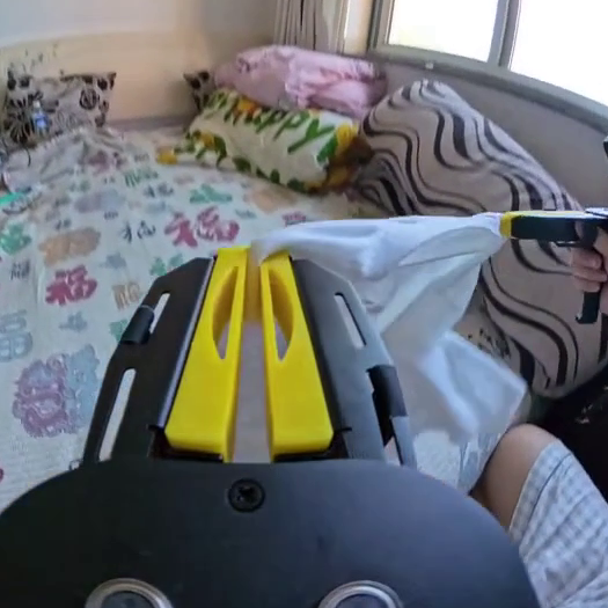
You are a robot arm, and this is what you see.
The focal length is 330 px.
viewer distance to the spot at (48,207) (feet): 3.0
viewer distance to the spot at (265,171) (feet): 4.4
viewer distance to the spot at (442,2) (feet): 3.7
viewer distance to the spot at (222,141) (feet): 4.6
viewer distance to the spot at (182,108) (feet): 5.8
